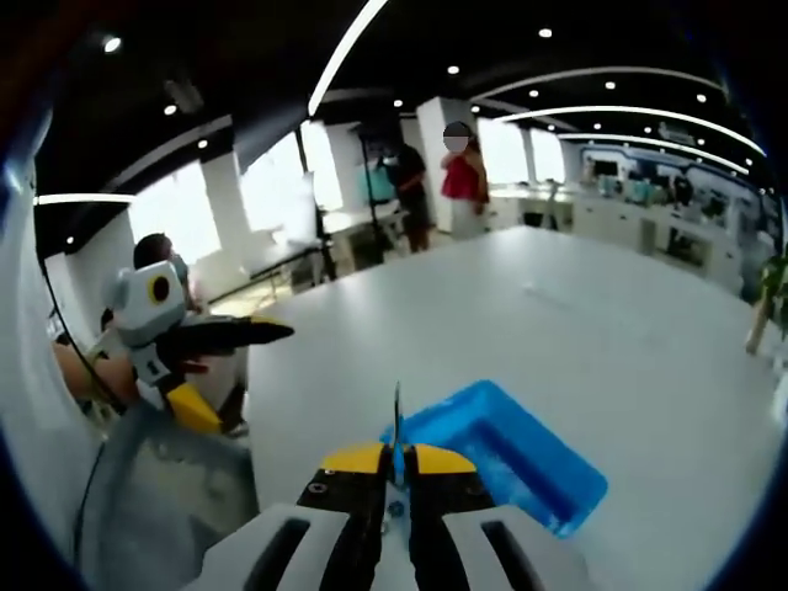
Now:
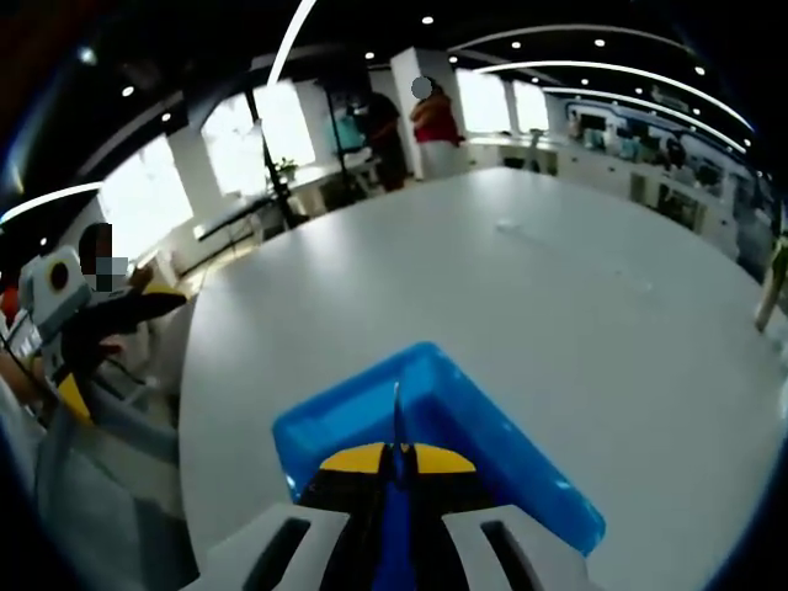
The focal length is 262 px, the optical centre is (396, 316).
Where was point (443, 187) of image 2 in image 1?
[470, 248]
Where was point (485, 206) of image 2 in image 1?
[508, 266]
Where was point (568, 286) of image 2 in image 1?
[579, 338]
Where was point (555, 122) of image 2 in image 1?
[571, 169]
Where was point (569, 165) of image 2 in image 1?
[584, 216]
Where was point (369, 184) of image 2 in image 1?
[396, 235]
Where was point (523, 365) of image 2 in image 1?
[545, 397]
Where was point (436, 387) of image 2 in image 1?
[485, 411]
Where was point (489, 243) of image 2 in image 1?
[516, 303]
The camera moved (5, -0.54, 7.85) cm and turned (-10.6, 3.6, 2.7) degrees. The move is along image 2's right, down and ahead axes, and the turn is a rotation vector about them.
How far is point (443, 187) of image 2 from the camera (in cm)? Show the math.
Match in image 1: (470, 248)
Lens distortion: too large to triangulate
Estimated depth ~ 72.5 cm
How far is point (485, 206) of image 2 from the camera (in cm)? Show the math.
Match in image 1: (508, 266)
Lens distortion: too large to triangulate
Estimated depth ~ 53.5 cm
